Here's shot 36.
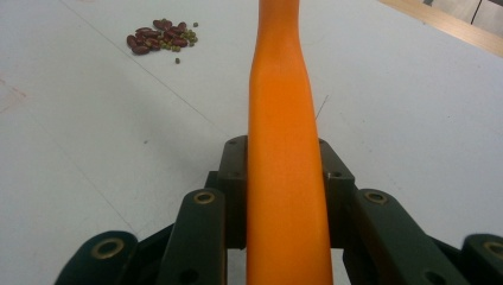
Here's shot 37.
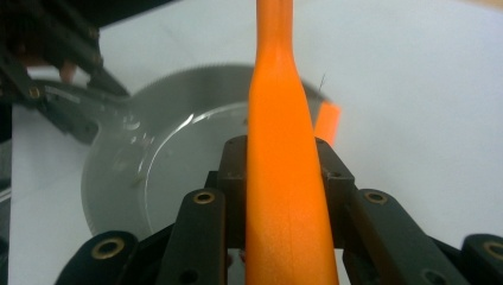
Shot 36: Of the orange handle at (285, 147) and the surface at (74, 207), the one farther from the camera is the surface at (74, 207).
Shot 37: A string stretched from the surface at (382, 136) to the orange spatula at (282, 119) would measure thirteen centimetres.
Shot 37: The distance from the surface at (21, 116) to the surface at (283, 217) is thirty-two centimetres.
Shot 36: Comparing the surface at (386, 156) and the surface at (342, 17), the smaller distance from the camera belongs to the surface at (386, 156).
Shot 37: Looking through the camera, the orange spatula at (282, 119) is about nine centimetres away.
